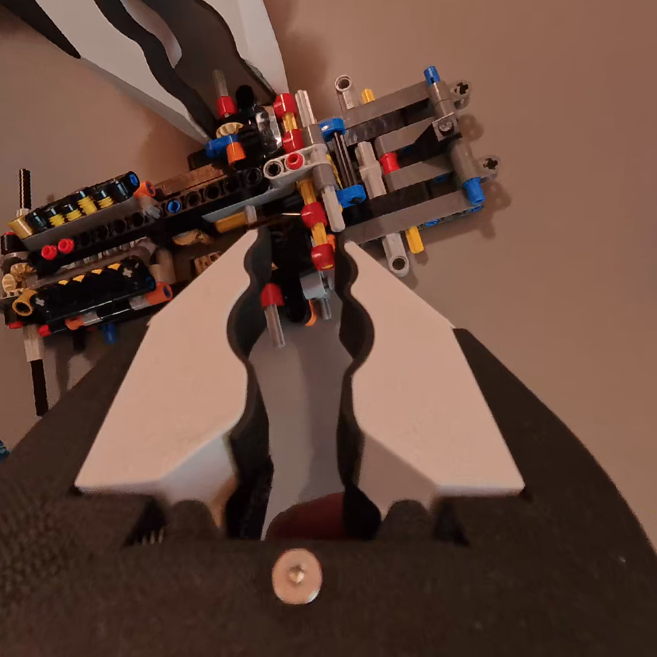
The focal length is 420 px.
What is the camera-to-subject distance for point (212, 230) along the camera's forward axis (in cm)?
16.7

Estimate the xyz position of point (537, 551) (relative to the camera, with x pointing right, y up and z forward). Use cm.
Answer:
(2.7, -2.9, 6.1)

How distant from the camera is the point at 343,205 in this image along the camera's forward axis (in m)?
0.151

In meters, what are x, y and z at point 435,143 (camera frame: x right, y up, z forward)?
(0.038, 0.069, 0.151)

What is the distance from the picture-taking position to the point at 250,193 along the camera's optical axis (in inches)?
5.84

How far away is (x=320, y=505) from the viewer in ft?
0.528

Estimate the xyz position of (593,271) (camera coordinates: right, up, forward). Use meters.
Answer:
(0.090, 0.021, 0.151)

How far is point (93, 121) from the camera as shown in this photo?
0.205 m

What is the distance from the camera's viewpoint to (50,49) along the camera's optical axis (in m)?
0.217

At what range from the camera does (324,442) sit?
163 mm

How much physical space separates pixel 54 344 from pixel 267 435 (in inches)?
4.68

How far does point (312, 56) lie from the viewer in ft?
0.600

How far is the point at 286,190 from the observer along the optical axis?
0.500ft
